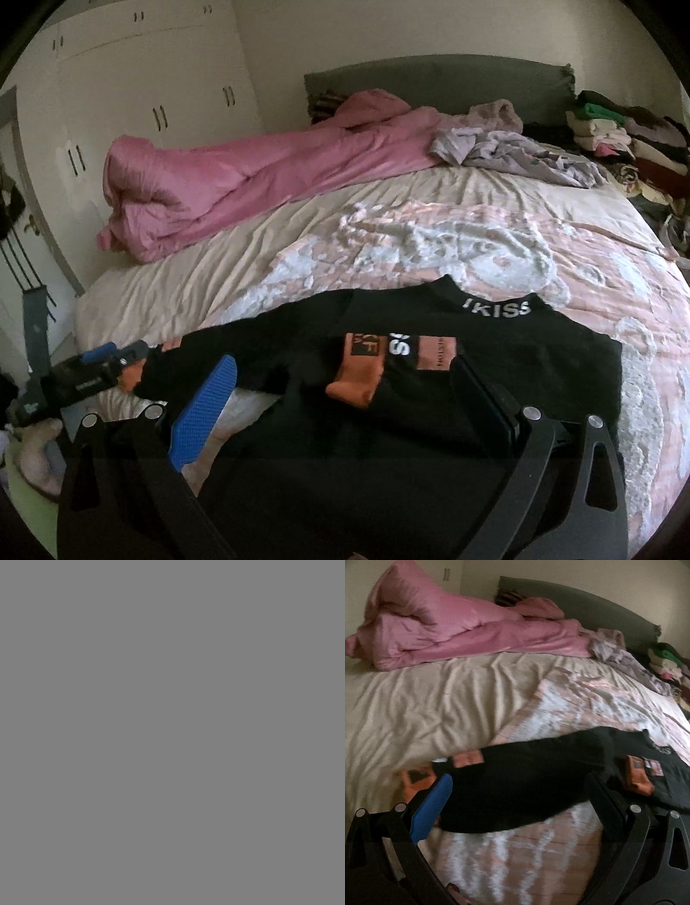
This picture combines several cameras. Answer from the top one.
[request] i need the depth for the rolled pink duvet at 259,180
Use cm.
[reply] About 79.1 cm from the camera.
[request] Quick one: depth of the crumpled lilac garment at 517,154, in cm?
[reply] Approximately 68.8 cm.
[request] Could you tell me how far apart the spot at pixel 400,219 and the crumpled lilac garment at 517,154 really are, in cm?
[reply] Just about 60.2 cm.
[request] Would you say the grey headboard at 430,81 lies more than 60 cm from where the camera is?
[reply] Yes.
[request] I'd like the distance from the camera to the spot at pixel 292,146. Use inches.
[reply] 36.6 in, roughly.
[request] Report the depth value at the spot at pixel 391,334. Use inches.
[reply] Roughly 11.2 in from the viewpoint.
